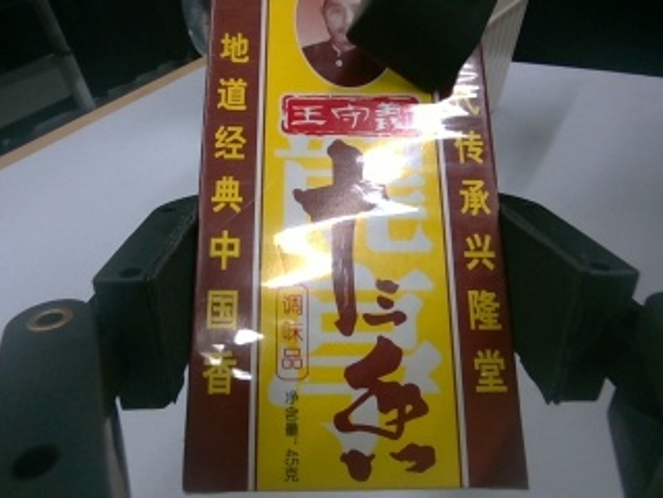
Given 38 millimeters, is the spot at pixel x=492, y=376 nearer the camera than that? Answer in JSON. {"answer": false}
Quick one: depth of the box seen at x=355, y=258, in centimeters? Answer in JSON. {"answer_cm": 7.9}
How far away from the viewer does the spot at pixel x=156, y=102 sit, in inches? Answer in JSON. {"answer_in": 18.5}
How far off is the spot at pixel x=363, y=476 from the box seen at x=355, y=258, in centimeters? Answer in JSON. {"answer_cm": 3.5}
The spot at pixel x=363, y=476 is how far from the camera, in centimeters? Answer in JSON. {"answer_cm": 7.0}
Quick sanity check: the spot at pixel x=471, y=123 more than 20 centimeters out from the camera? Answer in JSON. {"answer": false}
